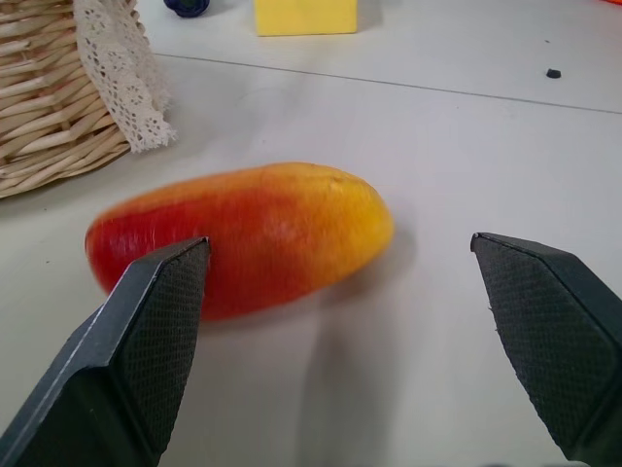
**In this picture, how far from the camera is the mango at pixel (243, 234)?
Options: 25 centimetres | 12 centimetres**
12 centimetres

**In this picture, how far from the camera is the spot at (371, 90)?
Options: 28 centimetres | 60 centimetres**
28 centimetres

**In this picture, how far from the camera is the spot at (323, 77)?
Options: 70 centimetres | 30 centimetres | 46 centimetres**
30 centimetres

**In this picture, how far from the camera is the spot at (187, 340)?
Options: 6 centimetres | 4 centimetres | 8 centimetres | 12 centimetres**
8 centimetres

